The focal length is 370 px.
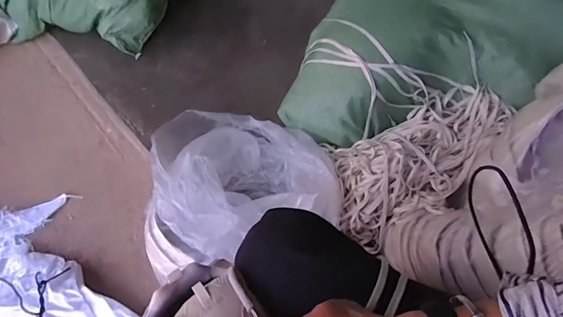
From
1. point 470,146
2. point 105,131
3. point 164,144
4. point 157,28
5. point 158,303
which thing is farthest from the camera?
point 157,28

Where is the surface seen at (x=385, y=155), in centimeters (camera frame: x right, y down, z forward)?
(21.0, -0.6, 75.0)

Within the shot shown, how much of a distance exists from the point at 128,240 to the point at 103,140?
12.14 inches

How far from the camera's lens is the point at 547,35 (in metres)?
0.683

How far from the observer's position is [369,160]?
791 millimetres

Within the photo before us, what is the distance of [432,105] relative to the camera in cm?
79.1

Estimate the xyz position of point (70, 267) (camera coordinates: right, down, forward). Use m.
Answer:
(-0.444, 0.228, 0.786)

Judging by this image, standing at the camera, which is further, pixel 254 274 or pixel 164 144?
pixel 164 144

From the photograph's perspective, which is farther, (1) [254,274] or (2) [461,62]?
(2) [461,62]

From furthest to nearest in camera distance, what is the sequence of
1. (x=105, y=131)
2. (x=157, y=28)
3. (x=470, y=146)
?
(x=157, y=28) > (x=105, y=131) > (x=470, y=146)

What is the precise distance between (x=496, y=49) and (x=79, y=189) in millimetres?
1009

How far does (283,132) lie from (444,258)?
43.1 cm

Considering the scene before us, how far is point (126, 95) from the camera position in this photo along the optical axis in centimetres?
109.4

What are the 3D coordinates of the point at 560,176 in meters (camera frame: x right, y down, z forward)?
(0.412, 0.026, 0.553)

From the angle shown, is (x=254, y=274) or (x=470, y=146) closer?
(x=254, y=274)

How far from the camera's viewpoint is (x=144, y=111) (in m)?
1.049

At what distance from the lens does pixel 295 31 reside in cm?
124.1

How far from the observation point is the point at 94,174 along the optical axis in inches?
38.14

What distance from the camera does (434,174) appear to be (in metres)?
0.721

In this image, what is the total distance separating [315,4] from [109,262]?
3.512ft

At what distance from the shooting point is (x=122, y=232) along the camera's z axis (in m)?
0.890

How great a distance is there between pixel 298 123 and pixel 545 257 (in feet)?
1.696

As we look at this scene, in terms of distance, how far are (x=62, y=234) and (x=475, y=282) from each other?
85.9 cm
